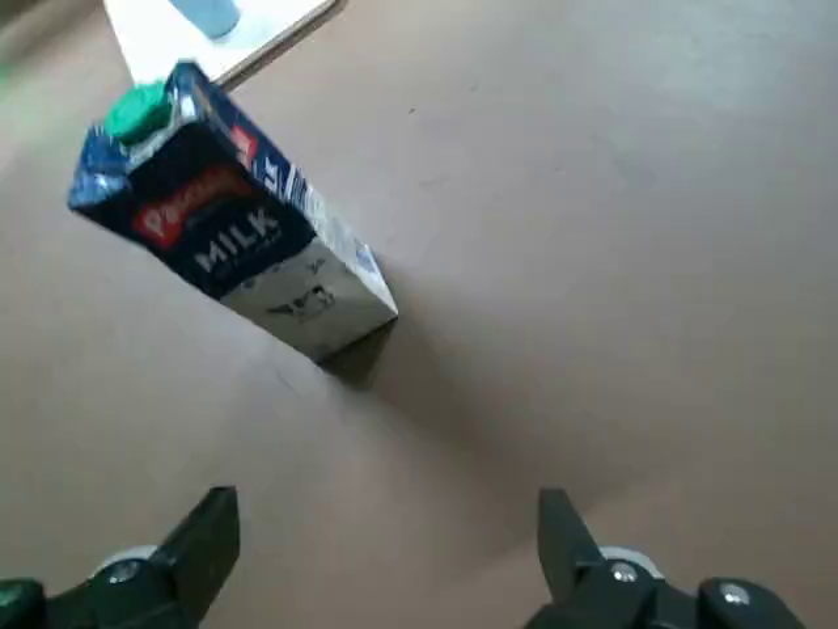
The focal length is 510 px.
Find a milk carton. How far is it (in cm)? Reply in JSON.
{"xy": [236, 249], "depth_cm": 25.6}
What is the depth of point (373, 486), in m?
0.321
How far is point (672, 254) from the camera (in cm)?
31.9
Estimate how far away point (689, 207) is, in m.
0.328
